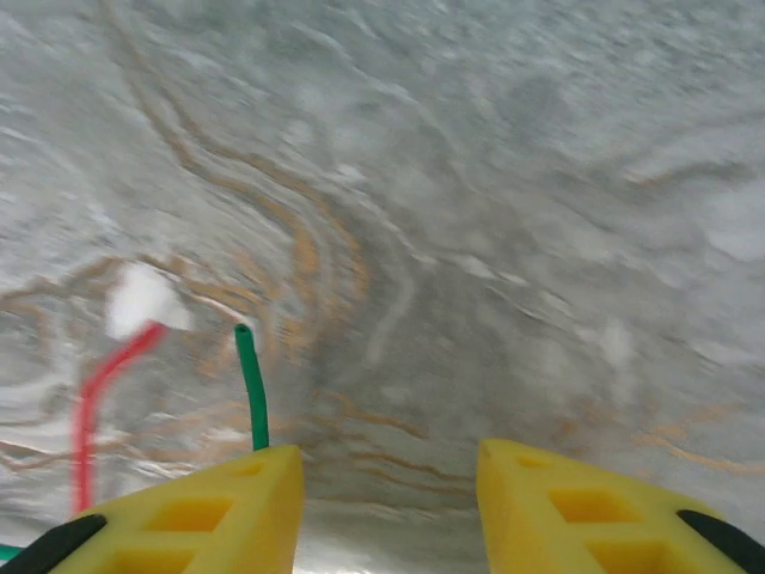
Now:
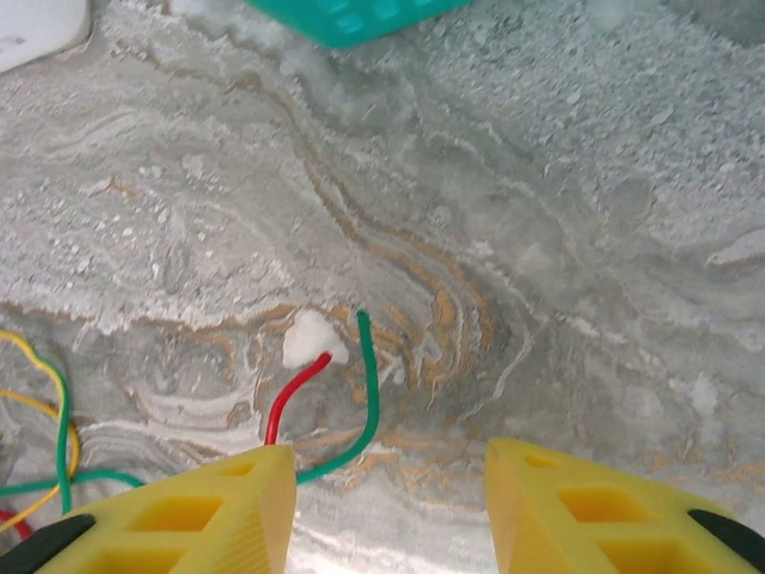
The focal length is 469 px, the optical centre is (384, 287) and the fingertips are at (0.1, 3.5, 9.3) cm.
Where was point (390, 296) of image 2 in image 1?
[238, 240]
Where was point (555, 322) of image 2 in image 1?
[440, 263]
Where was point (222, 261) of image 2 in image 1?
[27, 205]
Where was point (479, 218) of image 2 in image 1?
[346, 134]
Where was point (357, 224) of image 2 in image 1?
[194, 148]
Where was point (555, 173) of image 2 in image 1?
[438, 73]
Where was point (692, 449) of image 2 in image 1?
[603, 410]
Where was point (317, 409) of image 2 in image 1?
[153, 389]
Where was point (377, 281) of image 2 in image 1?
[221, 222]
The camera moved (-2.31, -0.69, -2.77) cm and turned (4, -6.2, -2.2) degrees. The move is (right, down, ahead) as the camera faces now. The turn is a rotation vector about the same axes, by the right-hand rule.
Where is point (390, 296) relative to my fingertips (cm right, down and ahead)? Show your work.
Match in image 1: (238, 240)
Lens distortion: small
With the camera's turn undone = (238, 240) rotated by (-4, 6.2, 2.2) degrees = (294, 269)
Shift in x = 294 - 390 = -96 px
Pixels from centre = 294 - 384 = -90 px
Depth = (focal length * move right - pixels from centre * move ahead) / shift = (469 * (-2.31) - (-90) * (-2.77)) / (-96) = (-1083.39 - 249.3) / (-96) = -1332.69 / (-96) = 13.9 cm
Right of the camera = (x - centre x) * depth / focal length = (390 - 384) * 13.9 / 469 = 0.2 cm
Down from the camera = (y - centre y) * depth / focal length = (296 - 287) * 13.9 / 469 = 0.3 cm
From the fingertips = (right, down, depth) - fingertips = (0.2, 0.3, 13.9) - (0.1, 3.5, 9.3) = (0.1, -3.2, 4.6) cm
Would the fingertips close on that exact spot? no
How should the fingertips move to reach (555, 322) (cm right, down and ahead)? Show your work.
Match in image 1: (440, 263)
Lens distortion: small
With the camera's turn undone = (440, 263) rotated by (-4, 6.2, 2.2) degrees = (493, 299)
Shift in x = 493 - 555 = -62 px
Pixels from centre = 493 - 384 = 109 px
Depth = (focal length * move right - pixels from centre * move ahead) / shift = (469 * (-2.31) - 109 * (-2.77)) / (-62) = (-1083.39 - (-301.93)) / (-62) = -781.46 / (-62) = 12.6 cm
Right of the camera = (x - centre x) * depth / focal length = (555 - 384) * 12.6 / 469 = 4.6 cm
Down from the camera = (y - centre y) * depth / focal length = (322 - 287) * 12.6 / 469 = 0.9 cm
From the fingertips = (right, down, depth) - fingertips = (4.6, 0.9, 12.6) - (0.1, 3.5, 9.3) = (4.5, -2.6, 3.3) cm
Would the fingertips close on that exact spot? no
